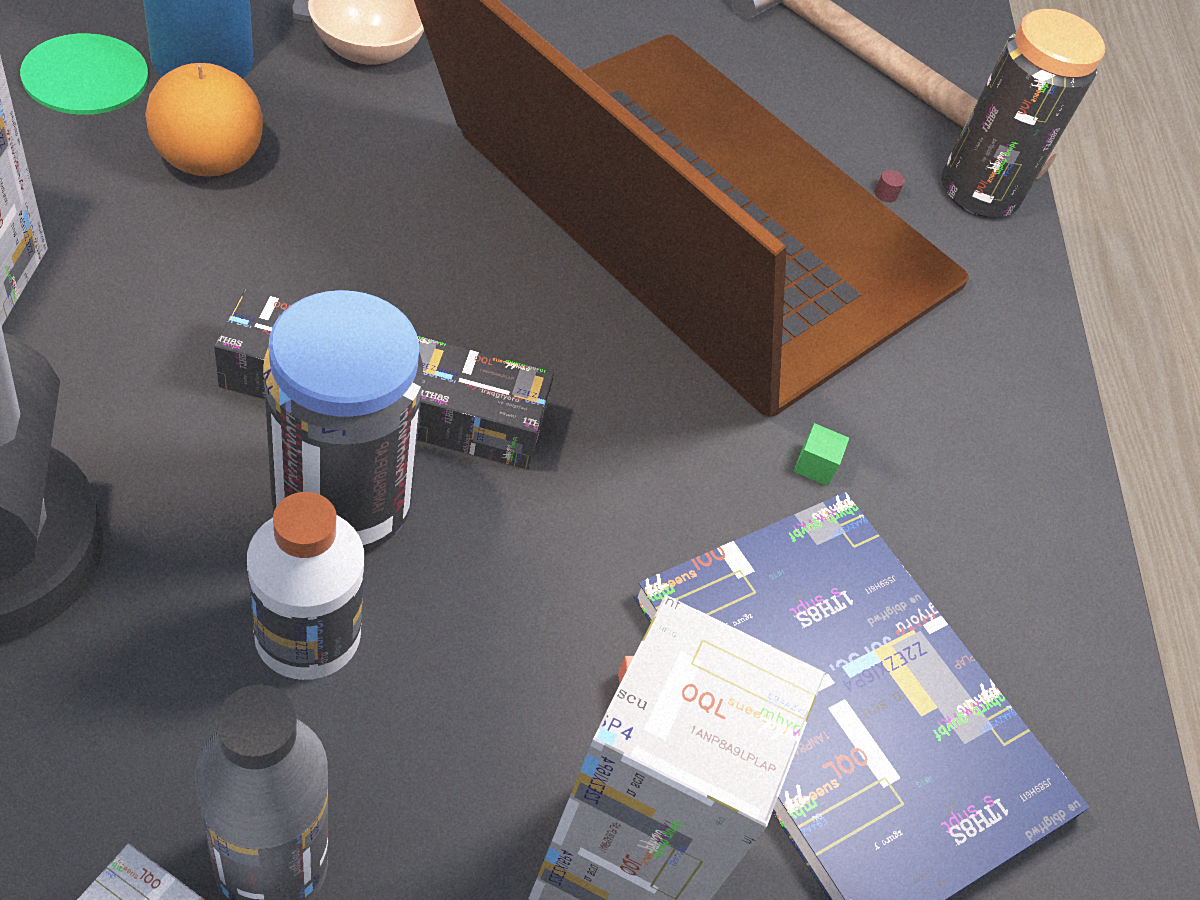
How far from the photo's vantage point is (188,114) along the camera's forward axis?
848 mm

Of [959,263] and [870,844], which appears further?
[959,263]

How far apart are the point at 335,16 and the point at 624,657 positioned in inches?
23.39

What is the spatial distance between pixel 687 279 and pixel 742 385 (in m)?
0.095

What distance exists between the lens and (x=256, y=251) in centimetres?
87.0

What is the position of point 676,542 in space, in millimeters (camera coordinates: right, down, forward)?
(47, 57, 787)

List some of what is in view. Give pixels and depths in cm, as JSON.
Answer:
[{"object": "cap", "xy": [889, 186], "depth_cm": 100.1}, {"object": "cube", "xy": [821, 454], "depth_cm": 81.7}]

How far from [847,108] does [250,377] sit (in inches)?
22.43

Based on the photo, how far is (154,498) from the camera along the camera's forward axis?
2.439 ft

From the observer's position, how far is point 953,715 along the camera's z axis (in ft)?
2.392

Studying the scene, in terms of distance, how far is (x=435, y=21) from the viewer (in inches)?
33.01

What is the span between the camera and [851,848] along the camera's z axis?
67.1cm

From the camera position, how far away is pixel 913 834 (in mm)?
682

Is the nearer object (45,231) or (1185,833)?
(1185,833)

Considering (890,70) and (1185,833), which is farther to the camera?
(890,70)

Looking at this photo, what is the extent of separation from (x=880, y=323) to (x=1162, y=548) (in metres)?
1.160

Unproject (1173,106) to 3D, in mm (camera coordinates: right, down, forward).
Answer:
(1144, -685, 2547)

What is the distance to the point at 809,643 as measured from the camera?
2.431ft
